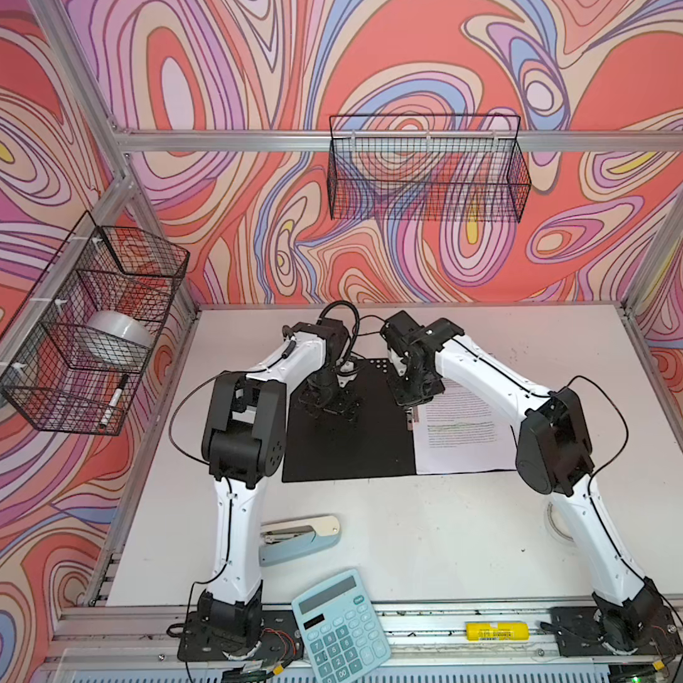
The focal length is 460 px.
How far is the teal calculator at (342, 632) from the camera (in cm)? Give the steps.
Real size ≈ 11.7 cm
Opposite edges: (306, 645), (377, 618)
Size in pixels = sqrt((377 - 306)^2 + (645 - 618)^2) = 76 px
Depth = focal length * real size / size in pixels = 460 * 11.7 / 76 = 70.8 cm
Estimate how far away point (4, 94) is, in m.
0.675
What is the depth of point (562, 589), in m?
0.807
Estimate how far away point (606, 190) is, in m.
1.041
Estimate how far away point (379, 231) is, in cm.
112.0
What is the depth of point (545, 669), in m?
0.721
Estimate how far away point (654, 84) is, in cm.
88.4
